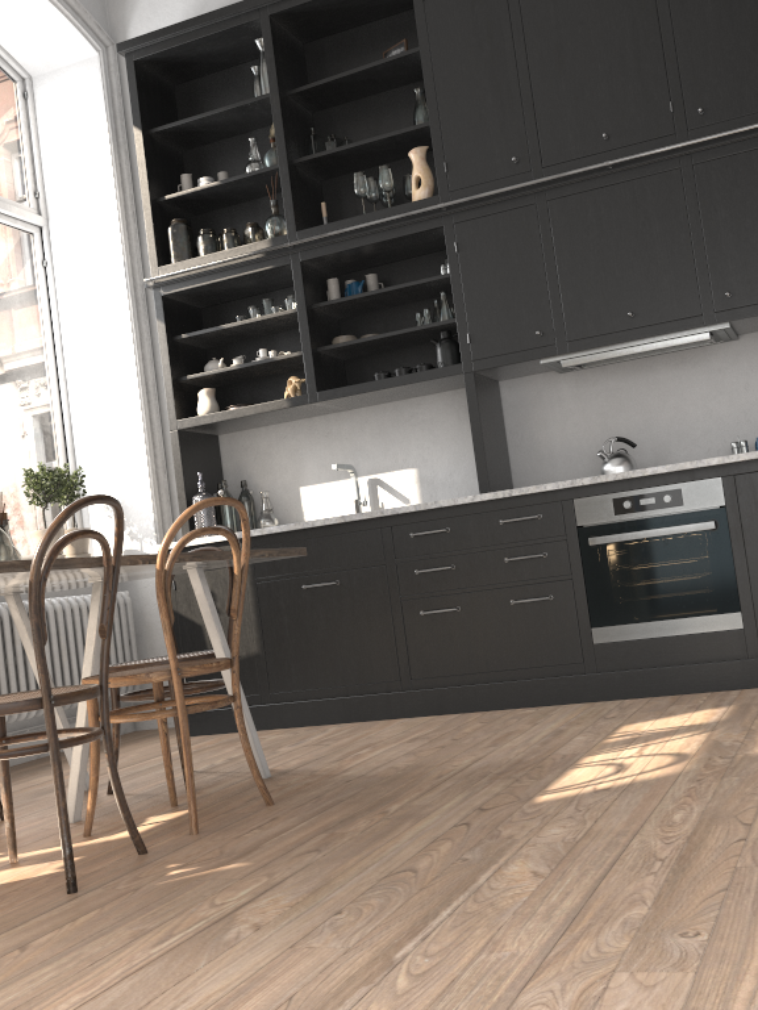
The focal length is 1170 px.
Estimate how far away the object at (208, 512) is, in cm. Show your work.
Opposite edges: (200, 471), (201, 529)
Physical size: about 29.4 cm
Size in the image = sqrt((201 - 200)^2 + (529 - 471)^2) = 58 px
Distance = focal length * physical size / size in the image = 1170 * 29.4 / 58 = 593.1 cm
